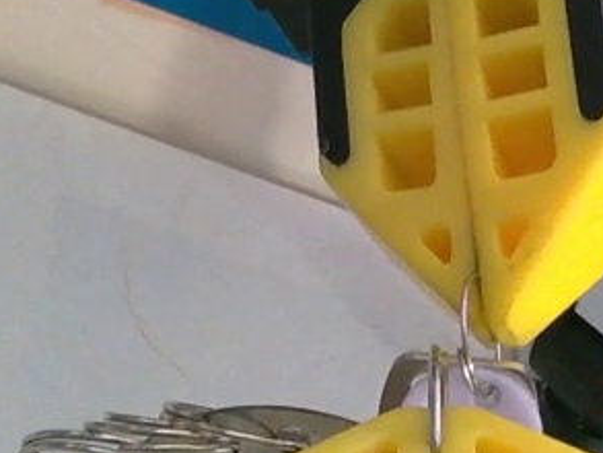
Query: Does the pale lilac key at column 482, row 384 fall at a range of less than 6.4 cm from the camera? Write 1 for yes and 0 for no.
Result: 0
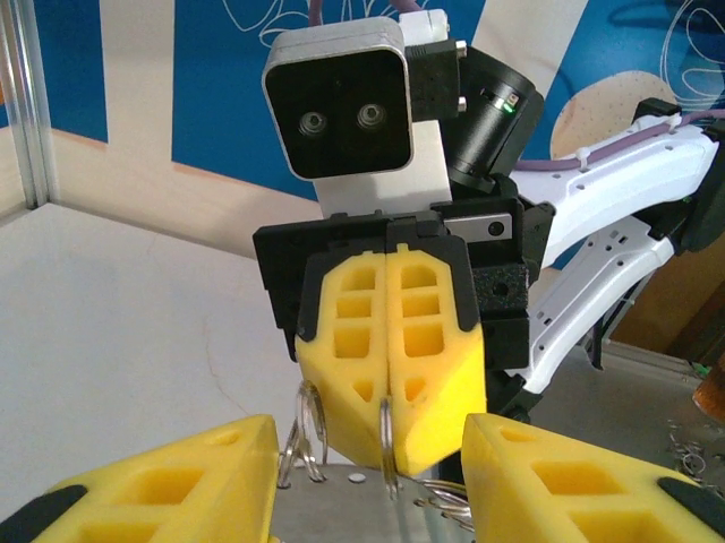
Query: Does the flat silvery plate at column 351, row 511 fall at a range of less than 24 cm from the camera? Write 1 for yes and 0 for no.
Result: 1
